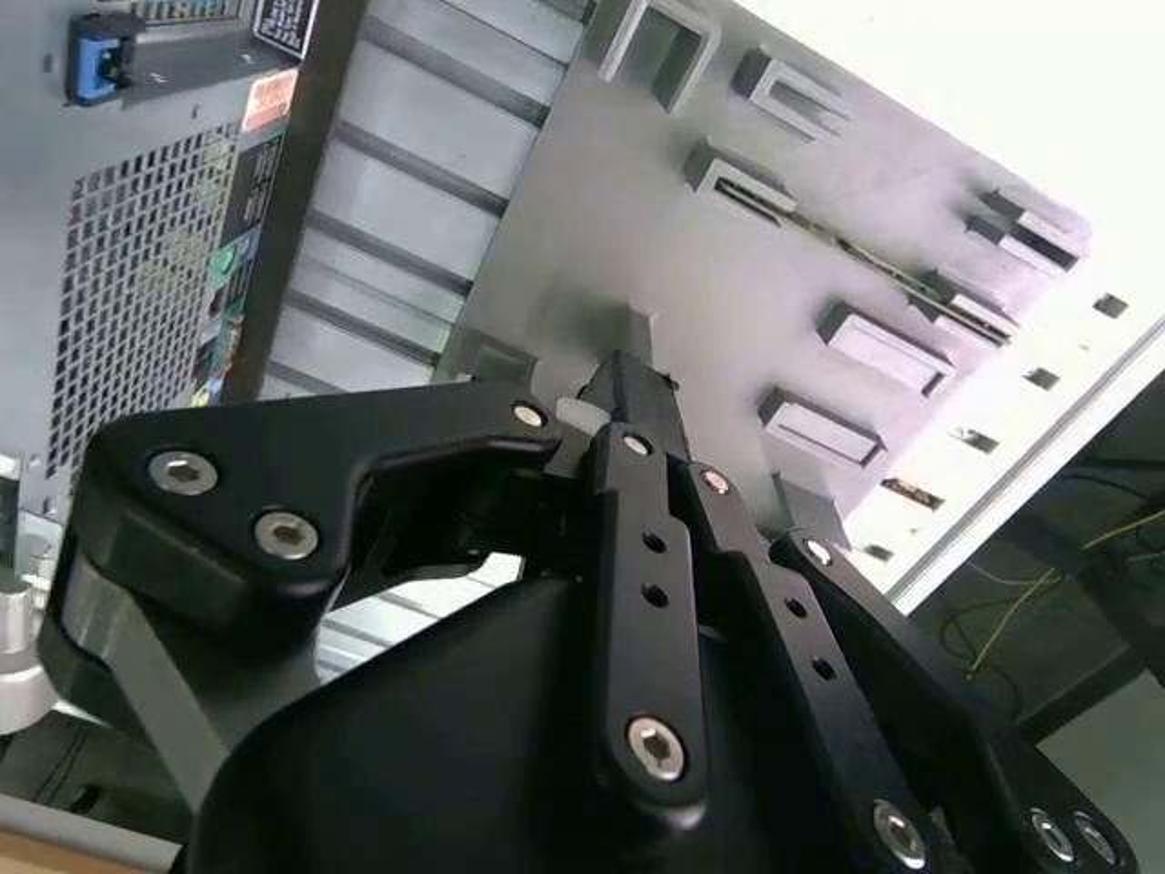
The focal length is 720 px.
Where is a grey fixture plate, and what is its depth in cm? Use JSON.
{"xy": [605, 232], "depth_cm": 29.6}
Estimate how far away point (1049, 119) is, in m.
0.27
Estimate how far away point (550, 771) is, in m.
0.07
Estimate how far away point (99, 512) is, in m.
0.07
